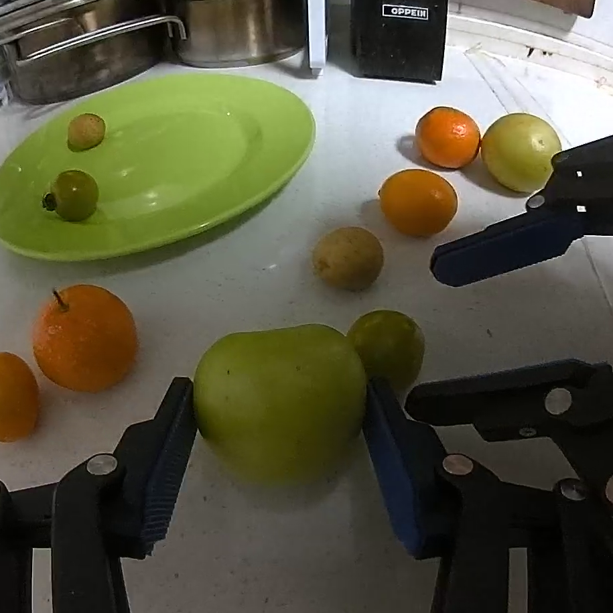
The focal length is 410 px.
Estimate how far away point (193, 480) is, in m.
0.12
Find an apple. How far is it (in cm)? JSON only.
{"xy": [277, 396], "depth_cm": 9.6}
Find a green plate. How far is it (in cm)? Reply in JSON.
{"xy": [195, 149], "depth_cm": 25.3}
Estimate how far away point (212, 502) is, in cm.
11.7
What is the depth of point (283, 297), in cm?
17.3
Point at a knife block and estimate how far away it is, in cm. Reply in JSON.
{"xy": [396, 10], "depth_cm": 29.5}
